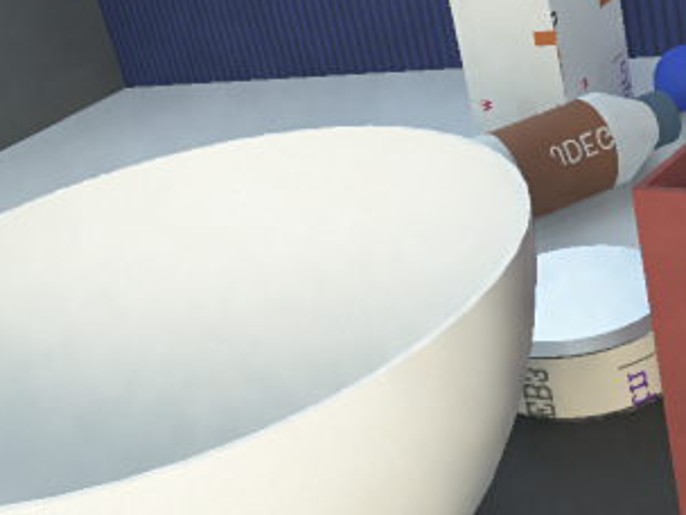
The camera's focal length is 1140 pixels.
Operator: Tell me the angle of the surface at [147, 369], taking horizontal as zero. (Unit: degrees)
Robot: 58°.
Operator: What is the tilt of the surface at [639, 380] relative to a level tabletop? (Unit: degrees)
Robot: 90°.
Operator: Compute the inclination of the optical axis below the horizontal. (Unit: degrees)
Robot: 23°.
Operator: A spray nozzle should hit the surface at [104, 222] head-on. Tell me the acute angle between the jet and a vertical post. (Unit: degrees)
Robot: 82°.
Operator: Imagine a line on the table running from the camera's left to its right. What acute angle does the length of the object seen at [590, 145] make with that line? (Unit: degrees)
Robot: 22°.
